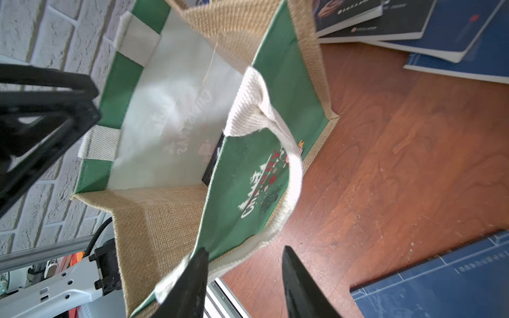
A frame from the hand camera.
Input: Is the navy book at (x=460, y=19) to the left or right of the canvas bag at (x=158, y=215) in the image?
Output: Right
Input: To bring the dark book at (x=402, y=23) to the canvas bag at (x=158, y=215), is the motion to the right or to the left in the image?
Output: Left
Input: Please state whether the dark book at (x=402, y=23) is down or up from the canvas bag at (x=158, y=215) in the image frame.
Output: Up
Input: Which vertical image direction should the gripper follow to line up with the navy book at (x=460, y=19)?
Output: Up
